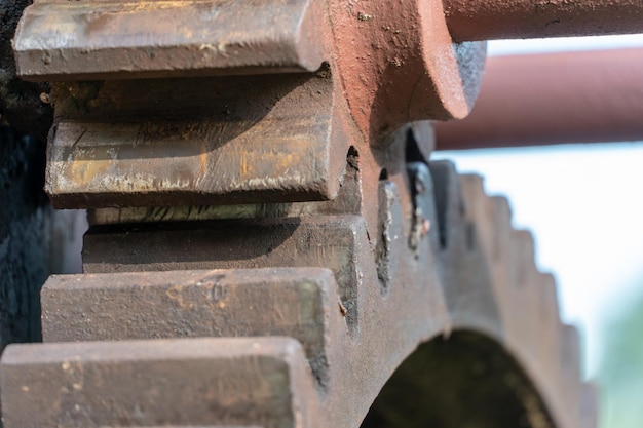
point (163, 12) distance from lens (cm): 48.5
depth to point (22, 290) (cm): 66.0
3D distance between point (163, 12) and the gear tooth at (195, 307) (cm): 9.5
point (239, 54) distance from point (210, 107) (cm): 4.5
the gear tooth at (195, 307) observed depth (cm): 49.2
